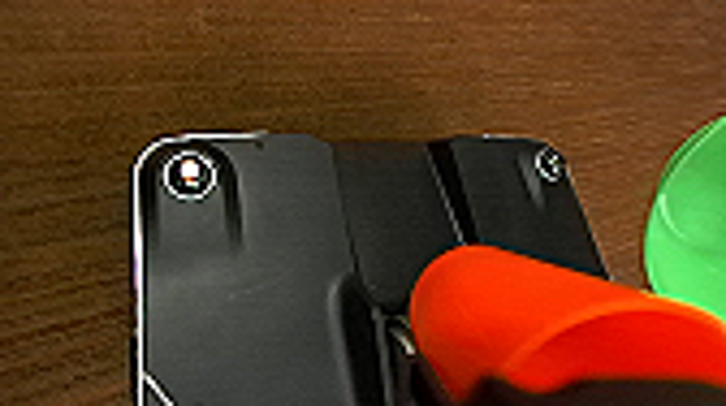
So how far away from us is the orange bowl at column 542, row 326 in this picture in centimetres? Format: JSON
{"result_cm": 11.8}

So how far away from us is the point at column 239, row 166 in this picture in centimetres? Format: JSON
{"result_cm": 46.1}

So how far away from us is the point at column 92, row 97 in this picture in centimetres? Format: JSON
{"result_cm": 50.5}

